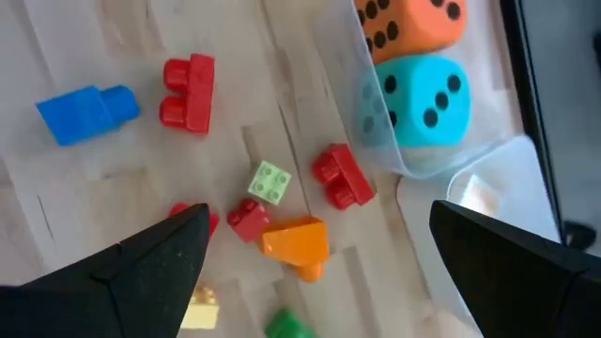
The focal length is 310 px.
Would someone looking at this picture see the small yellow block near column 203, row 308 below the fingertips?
yep
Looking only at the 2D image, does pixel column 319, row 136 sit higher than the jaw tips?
yep
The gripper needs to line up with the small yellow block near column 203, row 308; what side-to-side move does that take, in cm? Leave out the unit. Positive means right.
-8.9
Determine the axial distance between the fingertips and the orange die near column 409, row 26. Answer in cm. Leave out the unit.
19.3
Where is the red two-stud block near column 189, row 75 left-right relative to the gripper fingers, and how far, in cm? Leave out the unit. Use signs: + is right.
-9.9
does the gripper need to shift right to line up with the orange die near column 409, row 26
yep
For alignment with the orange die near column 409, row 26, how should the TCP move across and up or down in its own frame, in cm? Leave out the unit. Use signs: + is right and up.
8.4, 7.7
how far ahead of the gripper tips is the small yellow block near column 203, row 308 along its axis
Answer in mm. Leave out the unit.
95
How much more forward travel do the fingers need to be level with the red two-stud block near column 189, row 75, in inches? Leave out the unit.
6.2
